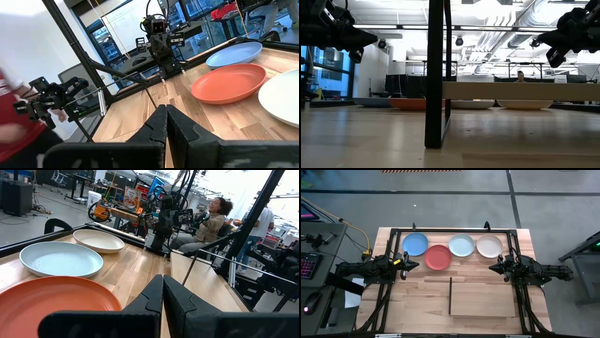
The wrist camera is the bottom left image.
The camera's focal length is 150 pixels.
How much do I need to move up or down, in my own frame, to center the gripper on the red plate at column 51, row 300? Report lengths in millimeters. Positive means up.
-128
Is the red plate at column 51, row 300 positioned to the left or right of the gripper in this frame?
left
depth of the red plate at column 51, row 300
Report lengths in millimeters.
292
